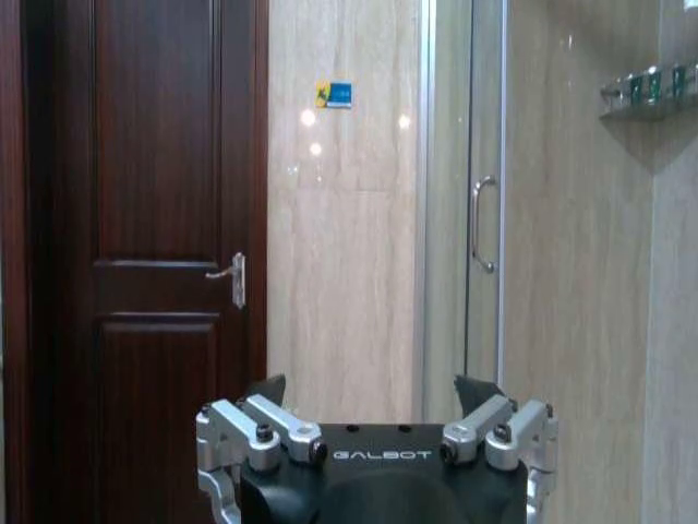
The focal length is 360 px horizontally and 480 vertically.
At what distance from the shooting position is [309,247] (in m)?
1.201

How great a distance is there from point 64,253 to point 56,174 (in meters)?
0.207

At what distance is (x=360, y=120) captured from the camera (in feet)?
3.972

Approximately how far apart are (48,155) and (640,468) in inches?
87.73

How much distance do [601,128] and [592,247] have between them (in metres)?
0.321

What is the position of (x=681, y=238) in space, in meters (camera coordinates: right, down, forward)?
(1.065, -0.067, 1.162)

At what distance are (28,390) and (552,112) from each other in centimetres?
188.9

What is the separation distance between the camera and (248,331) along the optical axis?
1.188 m

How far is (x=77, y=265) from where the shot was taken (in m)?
1.235

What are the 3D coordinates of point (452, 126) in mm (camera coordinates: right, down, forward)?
(333, -360, 1216)

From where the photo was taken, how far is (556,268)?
4.163ft

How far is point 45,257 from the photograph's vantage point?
1.184m

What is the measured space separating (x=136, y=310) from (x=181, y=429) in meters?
0.360

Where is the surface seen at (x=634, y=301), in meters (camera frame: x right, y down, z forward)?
(1.016, 0.097, 1.290)

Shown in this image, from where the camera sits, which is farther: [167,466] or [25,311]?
[167,466]

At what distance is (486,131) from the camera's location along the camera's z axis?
80.6cm

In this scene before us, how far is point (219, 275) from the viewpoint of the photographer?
4.175 feet

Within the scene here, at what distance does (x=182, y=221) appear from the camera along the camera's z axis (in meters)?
1.263

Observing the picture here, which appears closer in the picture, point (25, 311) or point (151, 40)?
point (25, 311)

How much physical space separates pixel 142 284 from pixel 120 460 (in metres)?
0.485
